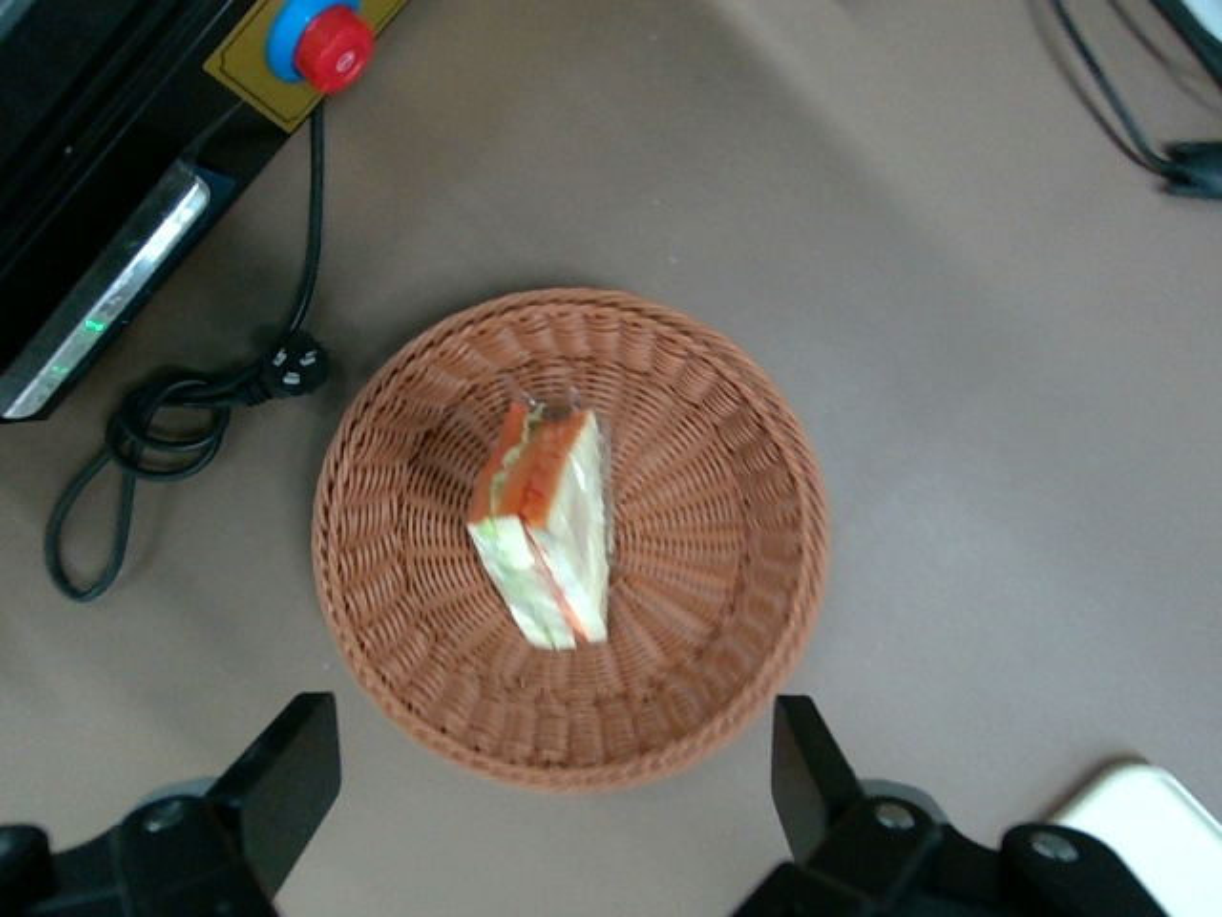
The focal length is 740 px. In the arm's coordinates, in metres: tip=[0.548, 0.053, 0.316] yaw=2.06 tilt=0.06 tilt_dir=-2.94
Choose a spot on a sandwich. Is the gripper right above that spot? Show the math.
Sandwich: at (543, 528)
Going straight down, the gripper lands at: (584, 519)
Gap right in the picture ≈ -0.018 m
Gap up in the picture ≈ 0.005 m
Picture right, in the arm's axes = (cos(yaw), sin(yaw)) = (cos(2.06), sin(2.06)) = (-0.470, 0.883)
Picture up, in the arm's axes = (-sin(yaw), cos(yaw)) = (-0.883, -0.470)
Move = gap right × picture right + gap up × picture up = -0.018 × (-0.470, 0.883) + 0.005 × (-0.883, -0.470) = (0.004, -0.018) m
New position = tip + move = (0.548, 0.053) + (0.004, -0.018) = (0.552, 0.035) m
Length of the move = √(0.004² + (-0.018)²) = 0.018 m
Lined up (within 0.02 m)? 0.018 < 0.02, so yes
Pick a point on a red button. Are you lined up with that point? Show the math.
Red button: at (331, 44)
Going straight down, the gripper lands at: (584, 519)
Gap right in the picture ≈ -0.117 m
Gap up in the picture ≈ 0.236 m
Picture right, in the arm's axes = (cos(yaw), sin(yaw)) = (cos(2.06), sin(2.06)) = (-0.470, 0.883)
Picture up, in the arm's axes = (-sin(yaw), cos(yaw)) = (-0.883, -0.470)
Move = gap right × picture right + gap up × picture up = -0.117 × (-0.470, 0.883) + 0.236 × (-0.883, -0.470) = (-0.153, -0.214) m
New position = tip + move = (0.548, 0.053) + (-0.153, -0.214) = (0.395, -0.161) m
Length of the move = √((-0.153)² + (-0.214)²) = 0.263 m
Lined up (within 0.02 m)? 0.263 ≥ 0.02, so no
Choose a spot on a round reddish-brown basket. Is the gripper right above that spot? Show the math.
Round reddish-brown basket: at (705, 574)
Going straight down, the gripper lands at: (584, 519)
Gap right in the picture ≈ 0.074 m
Gap up in the picture ≈ -0.048 m
Picture right, in the arm's axes = (cos(yaw), sin(yaw)) = (cos(2.06), sin(2.06)) = (-0.470, 0.883)
Picture up, in the arm's axes = (-sin(yaw), cos(yaw)) = (-0.883, -0.470)
Move = gap right × picture right + gap up × picture up = 0.074 × (-0.470, 0.883) + (-0.048) × (-0.883, -0.470) = (0.008, 0.088) m
New position = tip + move = (0.548, 0.053) + (0.008, 0.088) = (0.556, 0.141) m
Length of the move = √(0.008² + 0.088²) = 0.088 m
Lined up (within 0.02 m)? 0.088 ≥ 0.02, so no
